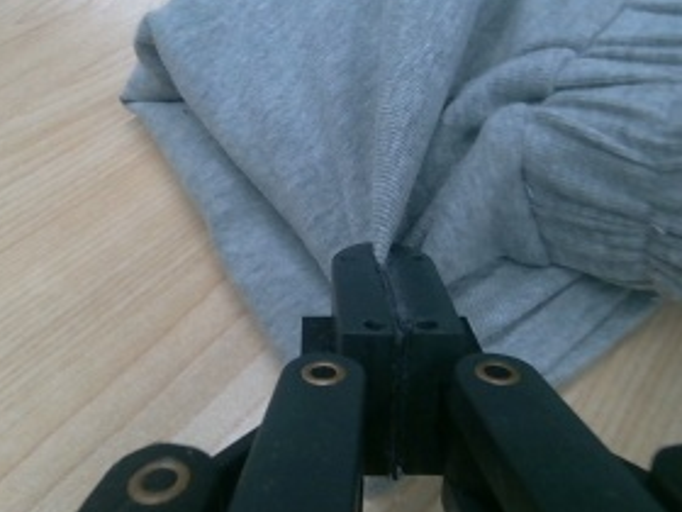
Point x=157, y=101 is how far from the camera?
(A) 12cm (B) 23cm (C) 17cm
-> C
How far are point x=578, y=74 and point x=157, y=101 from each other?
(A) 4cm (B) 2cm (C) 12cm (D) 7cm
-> C
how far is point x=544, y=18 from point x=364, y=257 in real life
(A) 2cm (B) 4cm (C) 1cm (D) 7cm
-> D
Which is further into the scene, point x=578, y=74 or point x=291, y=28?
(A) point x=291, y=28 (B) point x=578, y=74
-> A
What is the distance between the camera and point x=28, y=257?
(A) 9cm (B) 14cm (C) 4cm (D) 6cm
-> B
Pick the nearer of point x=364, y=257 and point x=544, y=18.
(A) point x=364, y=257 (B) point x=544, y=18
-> A
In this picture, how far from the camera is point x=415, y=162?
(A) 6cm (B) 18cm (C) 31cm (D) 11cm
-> D
